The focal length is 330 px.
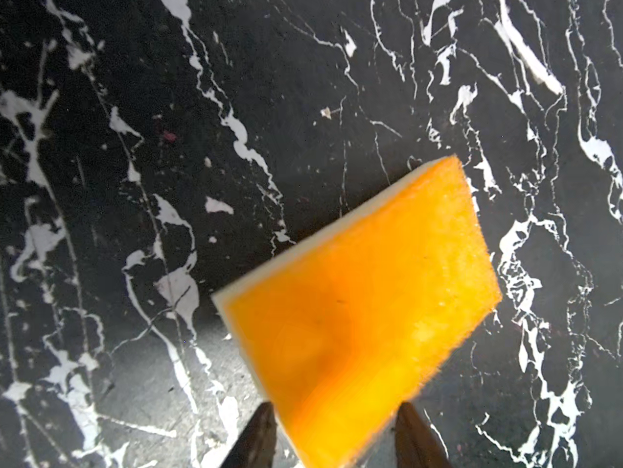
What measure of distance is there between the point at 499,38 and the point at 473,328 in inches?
5.66

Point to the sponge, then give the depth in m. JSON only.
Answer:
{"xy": [362, 314], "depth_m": 0.122}

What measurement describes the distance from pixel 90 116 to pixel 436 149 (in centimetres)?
14.4

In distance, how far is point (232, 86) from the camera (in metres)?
0.133

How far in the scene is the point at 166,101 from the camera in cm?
12.8

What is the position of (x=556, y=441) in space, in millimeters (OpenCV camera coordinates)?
(158, 125, 198)

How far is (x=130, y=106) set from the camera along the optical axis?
125 mm

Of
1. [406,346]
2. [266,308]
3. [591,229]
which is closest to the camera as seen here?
[266,308]

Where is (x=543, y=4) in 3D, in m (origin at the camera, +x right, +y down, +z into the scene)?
(0.126, -0.116, 0.167)

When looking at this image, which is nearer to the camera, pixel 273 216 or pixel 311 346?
pixel 311 346

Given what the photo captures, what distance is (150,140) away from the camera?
0.419 ft

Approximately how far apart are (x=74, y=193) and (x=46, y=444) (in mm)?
86

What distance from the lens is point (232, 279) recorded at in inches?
5.46

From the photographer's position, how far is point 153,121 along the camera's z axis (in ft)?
0.418

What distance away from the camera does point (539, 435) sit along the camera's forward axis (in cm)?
19.4

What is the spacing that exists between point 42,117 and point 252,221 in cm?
7.7

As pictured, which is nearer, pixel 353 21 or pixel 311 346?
pixel 311 346

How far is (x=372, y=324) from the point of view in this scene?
12.4cm
